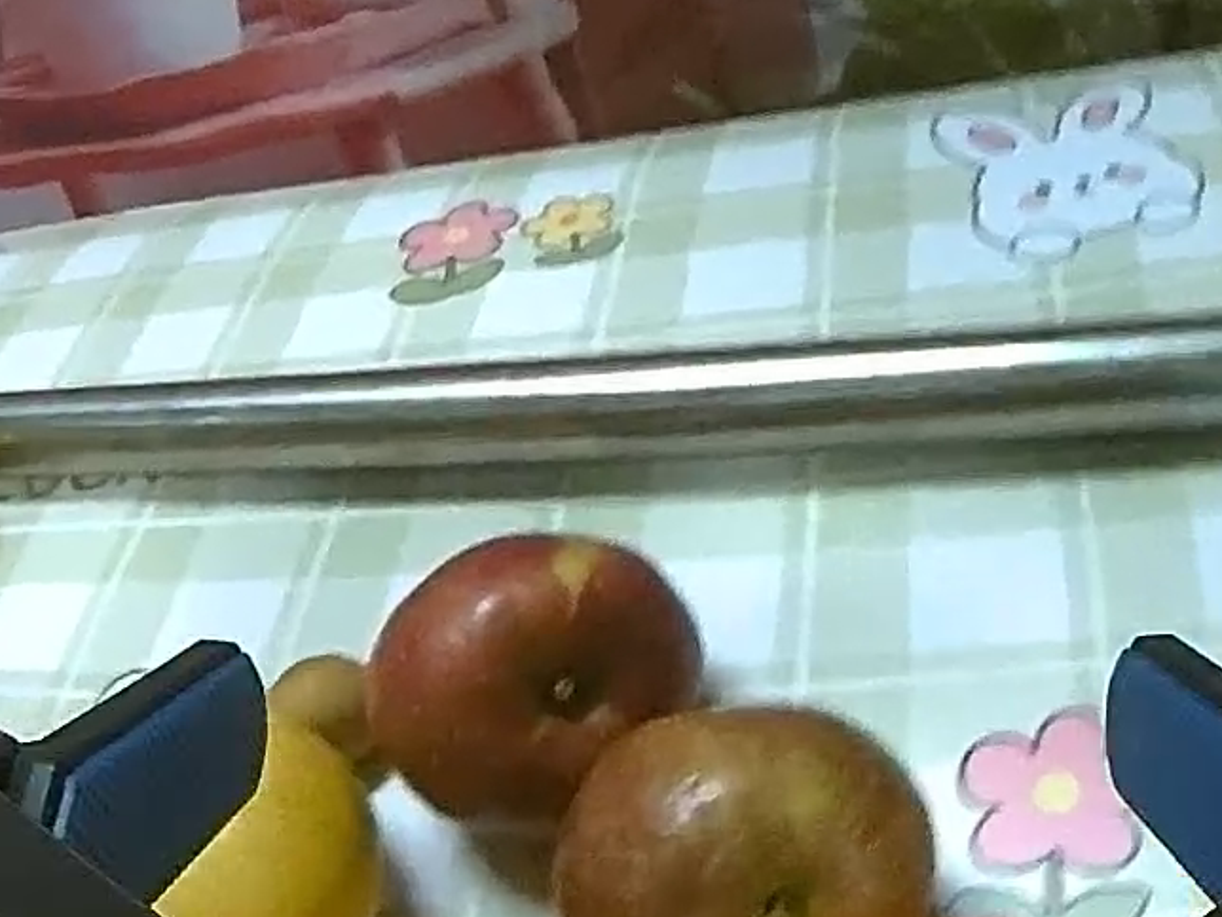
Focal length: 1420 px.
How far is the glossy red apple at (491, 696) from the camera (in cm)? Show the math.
Physical size ≈ 6.5 cm
Edge pixels: (399, 774), (650, 562)
Apparent size = √((650 - 399)² + (774 - 562)²) = 329 px
Distance from the camera = focal length · physical size / apparent size = 1420 · 6.5 / 329 = 28.1 cm
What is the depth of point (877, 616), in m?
0.313
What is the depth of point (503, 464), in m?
0.370
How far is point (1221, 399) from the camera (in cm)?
31.5
